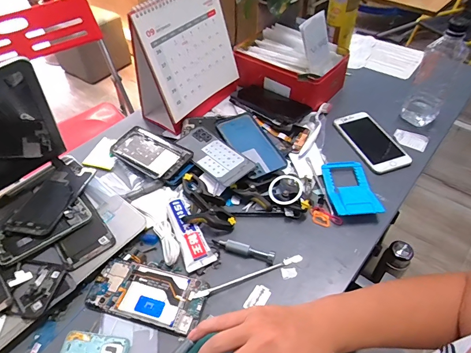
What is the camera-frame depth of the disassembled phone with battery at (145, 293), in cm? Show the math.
Edge pixels: (94, 280), (201, 311)
True size across the view: about 15.0 cm
Size in the image = sqrt((201 - 94)^2 + (311 - 280)^2) = 111 px
Focal length: about 330 px
Depth = focal length * true size / size in the image = 330 * 15.0 / 111 = 44.6 cm
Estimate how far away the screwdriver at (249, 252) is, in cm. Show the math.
Edge pixels: (217, 242), (274, 259)
True size across the view: about 8.7 cm
Size in the image = sqrt((274 - 217)^2 + (259 - 242)^2) = 59 px
Depth = focal length * true size / size in the image = 330 * 8.7 / 59 = 48.7 cm
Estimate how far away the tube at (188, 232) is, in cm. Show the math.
Edge pixels: (170, 201), (203, 267)
True size across the view: about 10.9 cm
Size in the image = sqrt((203 - 170)^2 + (267 - 201)^2) = 74 px
Depth = focal length * true size / size in the image = 330 * 10.9 / 74 = 48.6 cm
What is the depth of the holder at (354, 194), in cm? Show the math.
Edge pixels: (322, 165), (384, 211)
True size across the view: about 12.8 cm
Size in the image = sqrt((384 - 322)^2 + (211 - 165)^2) = 77 px
Depth = focal length * true size / size in the image = 330 * 12.8 / 77 = 54.9 cm
